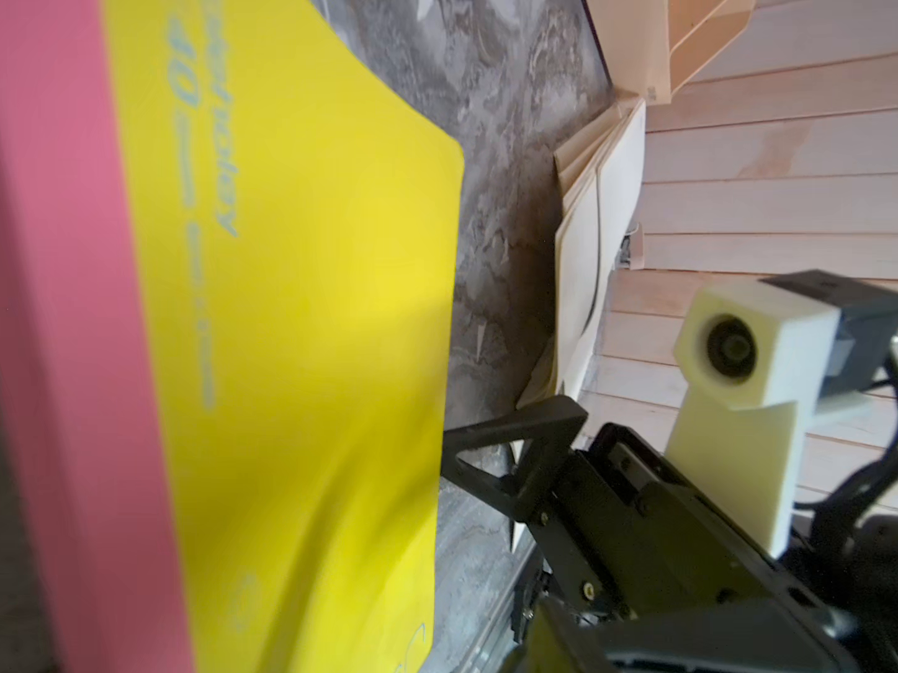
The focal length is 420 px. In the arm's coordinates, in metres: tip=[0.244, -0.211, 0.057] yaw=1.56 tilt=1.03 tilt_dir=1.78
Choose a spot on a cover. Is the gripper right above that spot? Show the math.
Cover: pixel (302, 322)
Where the gripper would land: (296, 559)
Offset right in the image ~ 0.002 m
Offset up in the image ~ 0.060 m
Image right, in the arm's axes = (cos(yaw), sin(yaw)) = (cos(1.56), sin(1.56)) = (0.011, 1.000)
Image up, in the arm's axes = (-sin(yaw), cos(yaw)) = (-1.000, 0.011)
Move = offset right * image right + offset up * image up = 0.002 * (0.011, 1.000) + 0.060 * (-1.000, 0.011) = (-0.060, 0.003) m
New position = tip + move = (0.244, -0.211) + (-0.060, 0.003) = (0.184, -0.208) m
Distance to move = sqrt((-0.060)**2 + 0.003**2) = 0.060 m
Lined up (within 0.02 m)? 0.060 >= 0.02, so no
